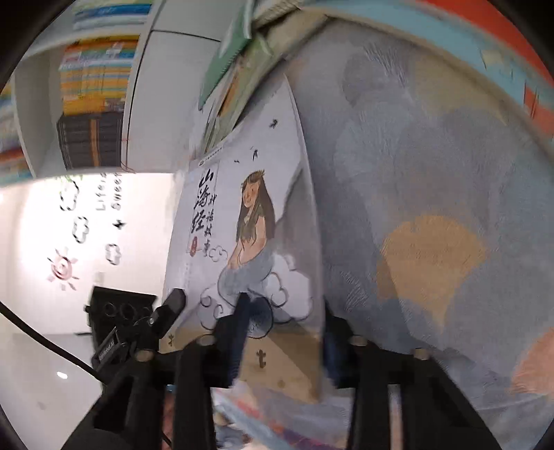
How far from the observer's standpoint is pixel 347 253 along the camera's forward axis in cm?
9.4

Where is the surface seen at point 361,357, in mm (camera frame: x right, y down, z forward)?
(29, 40, 63)

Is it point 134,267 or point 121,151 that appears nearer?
point 121,151

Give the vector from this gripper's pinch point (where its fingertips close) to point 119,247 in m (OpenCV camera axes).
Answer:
(-1.262, -0.001, 1.209)

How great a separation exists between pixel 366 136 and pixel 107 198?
79.49 inches

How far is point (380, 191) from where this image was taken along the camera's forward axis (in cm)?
8.0

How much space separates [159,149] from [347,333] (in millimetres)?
653

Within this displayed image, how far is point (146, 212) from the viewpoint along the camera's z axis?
152.9cm

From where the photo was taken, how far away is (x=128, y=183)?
150.0cm

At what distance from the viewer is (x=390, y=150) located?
0.242ft

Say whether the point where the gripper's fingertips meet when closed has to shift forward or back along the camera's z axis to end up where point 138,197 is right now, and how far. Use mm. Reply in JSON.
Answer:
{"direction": "forward", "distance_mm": 1394}

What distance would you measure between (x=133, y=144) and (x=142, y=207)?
1314 mm

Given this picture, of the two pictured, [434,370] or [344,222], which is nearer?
[434,370]

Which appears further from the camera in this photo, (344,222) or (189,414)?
(344,222)

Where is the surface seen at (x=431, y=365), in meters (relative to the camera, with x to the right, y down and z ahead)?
(0.055, 0.044, 0.053)

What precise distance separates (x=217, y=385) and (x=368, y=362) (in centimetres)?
5.4

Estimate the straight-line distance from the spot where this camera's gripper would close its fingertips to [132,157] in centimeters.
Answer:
63.7

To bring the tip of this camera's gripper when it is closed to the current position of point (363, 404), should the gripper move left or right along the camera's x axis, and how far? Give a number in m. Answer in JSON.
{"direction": "right", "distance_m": 0.022}

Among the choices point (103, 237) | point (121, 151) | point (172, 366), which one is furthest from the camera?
point (103, 237)

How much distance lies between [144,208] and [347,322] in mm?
1881

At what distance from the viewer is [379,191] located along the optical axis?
3.16 inches

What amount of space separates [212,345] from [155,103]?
1.742ft

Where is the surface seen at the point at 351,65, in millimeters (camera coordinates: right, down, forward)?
(39, -95, 80)

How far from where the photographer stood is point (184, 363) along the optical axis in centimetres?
6.1

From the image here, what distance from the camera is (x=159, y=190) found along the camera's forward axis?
1.638 m

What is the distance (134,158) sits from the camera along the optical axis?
498mm

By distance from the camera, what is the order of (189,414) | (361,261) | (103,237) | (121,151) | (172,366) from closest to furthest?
(189,414) → (172,366) → (361,261) → (121,151) → (103,237)
